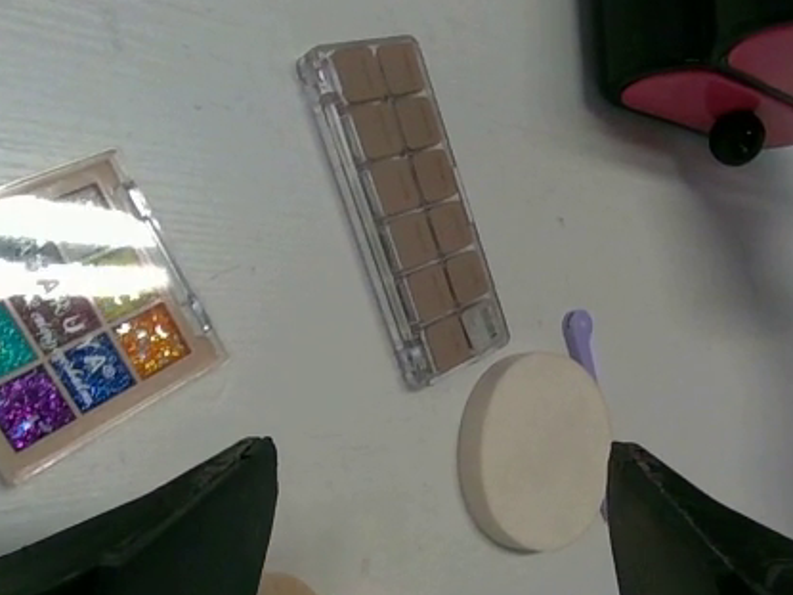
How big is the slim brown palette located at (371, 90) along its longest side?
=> approximately 12.7cm
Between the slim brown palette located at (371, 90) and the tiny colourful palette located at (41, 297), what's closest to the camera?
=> the tiny colourful palette
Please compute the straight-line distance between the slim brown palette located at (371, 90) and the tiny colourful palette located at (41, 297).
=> approximately 13.6cm
